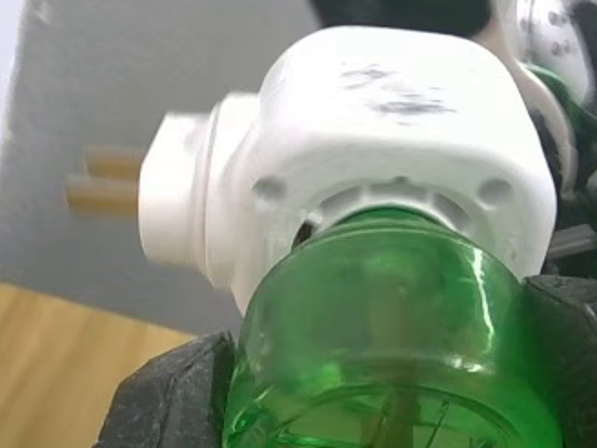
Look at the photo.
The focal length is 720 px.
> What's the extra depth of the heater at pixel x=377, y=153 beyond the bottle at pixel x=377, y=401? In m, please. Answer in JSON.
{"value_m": 0.025}
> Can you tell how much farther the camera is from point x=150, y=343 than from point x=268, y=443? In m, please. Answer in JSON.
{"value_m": 0.344}
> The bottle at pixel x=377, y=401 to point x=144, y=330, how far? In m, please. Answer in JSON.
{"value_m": 0.374}
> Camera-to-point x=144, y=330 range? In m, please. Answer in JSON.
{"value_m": 0.443}
